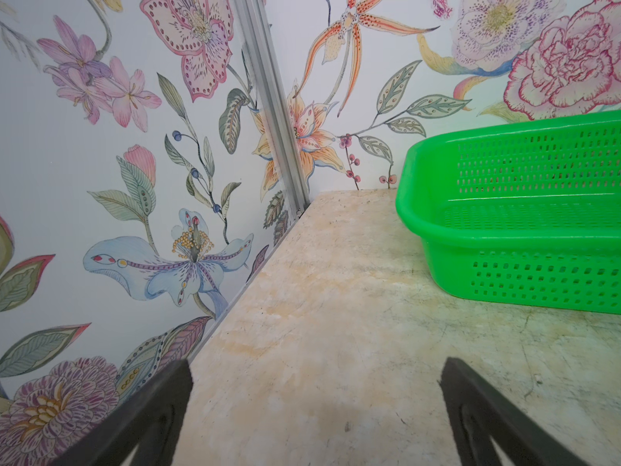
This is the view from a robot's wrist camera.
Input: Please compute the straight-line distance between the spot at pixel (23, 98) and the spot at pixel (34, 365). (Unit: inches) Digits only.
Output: 8.0
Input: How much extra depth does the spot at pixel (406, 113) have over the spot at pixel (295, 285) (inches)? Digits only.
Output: 3.5
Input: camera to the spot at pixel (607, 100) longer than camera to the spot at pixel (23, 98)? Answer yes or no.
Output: yes
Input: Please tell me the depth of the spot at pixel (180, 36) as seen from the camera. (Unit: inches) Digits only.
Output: 13.1
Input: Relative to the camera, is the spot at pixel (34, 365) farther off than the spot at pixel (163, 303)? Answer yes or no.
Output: no
